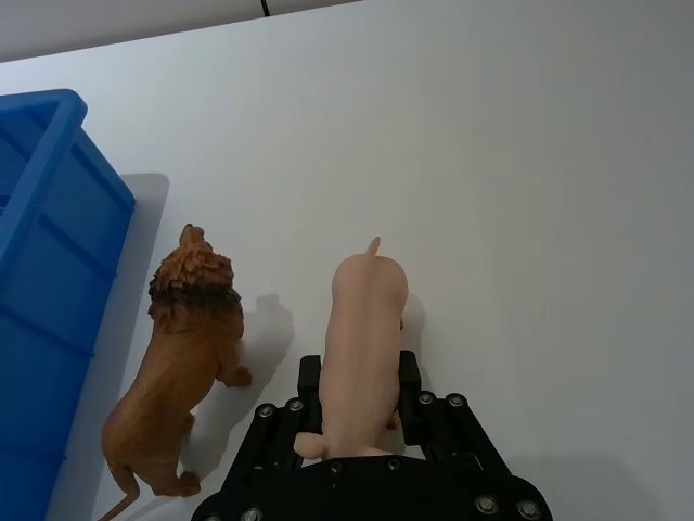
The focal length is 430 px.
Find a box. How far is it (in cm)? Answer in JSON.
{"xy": [43, 109], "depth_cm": 21.9}
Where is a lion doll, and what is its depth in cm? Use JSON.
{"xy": [185, 359], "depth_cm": 15.2}
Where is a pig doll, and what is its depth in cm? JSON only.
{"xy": [363, 327], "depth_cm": 15.8}
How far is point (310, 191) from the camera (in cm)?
25.6
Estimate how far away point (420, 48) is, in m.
0.320
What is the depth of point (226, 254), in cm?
23.8
